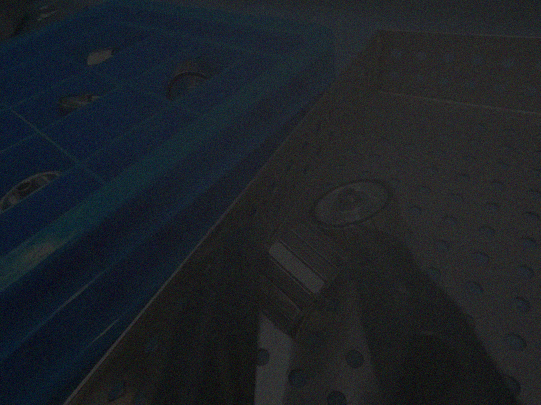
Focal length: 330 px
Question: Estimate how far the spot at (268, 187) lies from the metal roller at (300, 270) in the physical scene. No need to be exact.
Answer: 4 cm

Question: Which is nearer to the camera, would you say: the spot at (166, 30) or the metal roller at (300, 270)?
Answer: the metal roller at (300, 270)

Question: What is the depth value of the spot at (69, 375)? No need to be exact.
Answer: 11 cm

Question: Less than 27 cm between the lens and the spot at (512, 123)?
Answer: yep

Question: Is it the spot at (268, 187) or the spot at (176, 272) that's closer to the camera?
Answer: the spot at (176, 272)

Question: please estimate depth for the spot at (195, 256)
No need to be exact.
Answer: 11 cm

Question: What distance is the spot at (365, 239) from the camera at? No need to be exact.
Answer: 9 cm

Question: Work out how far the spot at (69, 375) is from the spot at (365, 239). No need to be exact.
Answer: 11 cm

